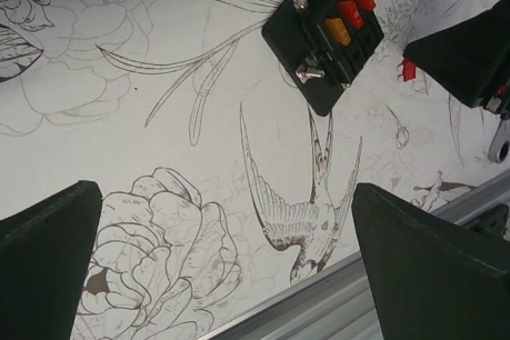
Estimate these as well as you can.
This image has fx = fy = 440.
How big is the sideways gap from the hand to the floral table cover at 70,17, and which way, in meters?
0.07 m to the left, approximately.
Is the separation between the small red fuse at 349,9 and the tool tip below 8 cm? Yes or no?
no
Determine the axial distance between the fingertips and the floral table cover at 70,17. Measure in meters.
It's 0.08 m.
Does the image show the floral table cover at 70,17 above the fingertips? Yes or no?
Yes.
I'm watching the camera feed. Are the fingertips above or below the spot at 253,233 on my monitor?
In the shot, the fingertips are above the spot at 253,233.
